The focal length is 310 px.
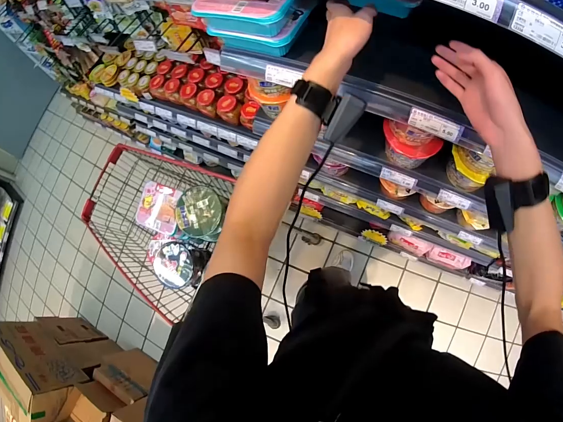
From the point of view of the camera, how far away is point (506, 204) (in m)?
0.291

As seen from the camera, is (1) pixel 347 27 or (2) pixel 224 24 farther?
(2) pixel 224 24

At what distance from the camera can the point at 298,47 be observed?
56.7 centimetres

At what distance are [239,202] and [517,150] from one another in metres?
0.341

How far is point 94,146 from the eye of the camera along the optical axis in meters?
2.143

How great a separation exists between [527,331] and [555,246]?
0.129 m

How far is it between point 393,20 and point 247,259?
542 millimetres

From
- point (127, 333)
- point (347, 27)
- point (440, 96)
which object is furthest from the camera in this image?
point (127, 333)

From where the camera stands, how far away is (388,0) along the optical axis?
0.495 meters

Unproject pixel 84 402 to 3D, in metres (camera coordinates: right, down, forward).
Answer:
(-0.902, 0.854, 0.989)

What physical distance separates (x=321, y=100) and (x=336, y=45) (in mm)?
78

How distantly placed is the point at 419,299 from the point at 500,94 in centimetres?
148.8

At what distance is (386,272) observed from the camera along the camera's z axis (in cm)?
160.6

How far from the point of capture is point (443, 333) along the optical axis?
150.9 centimetres

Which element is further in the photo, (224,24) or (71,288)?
(71,288)

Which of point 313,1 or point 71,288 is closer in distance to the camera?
point 313,1

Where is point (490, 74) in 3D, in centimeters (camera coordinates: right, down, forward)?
(23.4, -15.3, 27.0)

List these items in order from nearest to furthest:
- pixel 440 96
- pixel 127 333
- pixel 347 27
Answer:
pixel 347 27, pixel 440 96, pixel 127 333

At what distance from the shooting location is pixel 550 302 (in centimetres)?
28.3

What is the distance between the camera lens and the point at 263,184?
0.373m

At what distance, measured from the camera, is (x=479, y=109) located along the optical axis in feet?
1.069

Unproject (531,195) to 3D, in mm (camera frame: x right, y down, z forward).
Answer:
(289, -13, 280)

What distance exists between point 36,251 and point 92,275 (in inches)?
28.93
